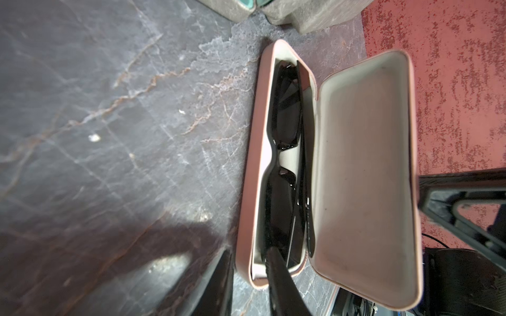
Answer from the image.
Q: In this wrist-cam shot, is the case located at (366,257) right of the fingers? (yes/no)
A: Yes.
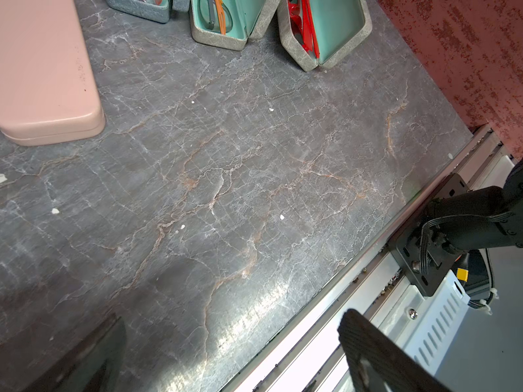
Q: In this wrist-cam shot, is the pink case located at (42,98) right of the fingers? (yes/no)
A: No.
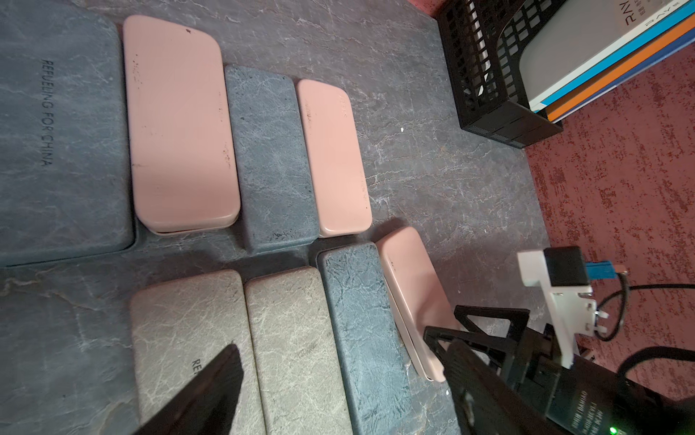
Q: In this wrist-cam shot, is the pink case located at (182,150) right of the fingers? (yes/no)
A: No.
